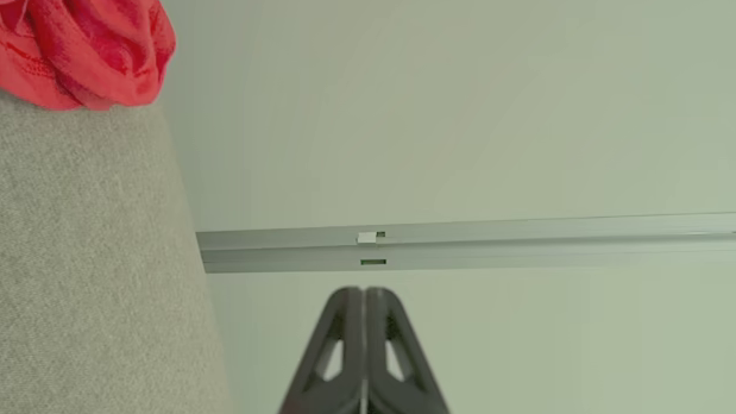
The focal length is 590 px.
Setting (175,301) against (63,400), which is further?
(175,301)

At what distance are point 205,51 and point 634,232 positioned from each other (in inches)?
21.98

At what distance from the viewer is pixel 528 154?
2.300 ft

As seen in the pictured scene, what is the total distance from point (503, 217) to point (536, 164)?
0.076 m

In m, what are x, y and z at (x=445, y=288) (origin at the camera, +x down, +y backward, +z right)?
(0.111, -0.798, 0.108)

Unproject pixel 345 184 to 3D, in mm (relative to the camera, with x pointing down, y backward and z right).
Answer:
(-28, -728, -26)

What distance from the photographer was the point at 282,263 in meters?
0.785

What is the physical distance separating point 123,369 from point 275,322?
0.554 metres

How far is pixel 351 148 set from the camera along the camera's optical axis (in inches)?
27.81

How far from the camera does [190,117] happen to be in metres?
0.692

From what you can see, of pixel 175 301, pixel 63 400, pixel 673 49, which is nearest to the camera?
pixel 63 400

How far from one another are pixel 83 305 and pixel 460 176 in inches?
20.85

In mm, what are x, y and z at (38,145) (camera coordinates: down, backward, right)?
(-25, -230, -132)

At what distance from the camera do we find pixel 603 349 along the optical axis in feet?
2.733

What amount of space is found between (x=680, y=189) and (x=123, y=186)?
64.7 cm

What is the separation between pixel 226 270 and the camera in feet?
2.595

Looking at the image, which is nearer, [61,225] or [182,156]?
[61,225]

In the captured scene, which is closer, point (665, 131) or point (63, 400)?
point (63, 400)

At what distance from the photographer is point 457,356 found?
846mm

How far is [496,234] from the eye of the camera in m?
0.751

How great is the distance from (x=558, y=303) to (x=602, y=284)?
61 millimetres

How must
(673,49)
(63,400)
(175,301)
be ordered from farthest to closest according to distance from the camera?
(673,49), (175,301), (63,400)

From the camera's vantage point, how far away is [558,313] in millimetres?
808
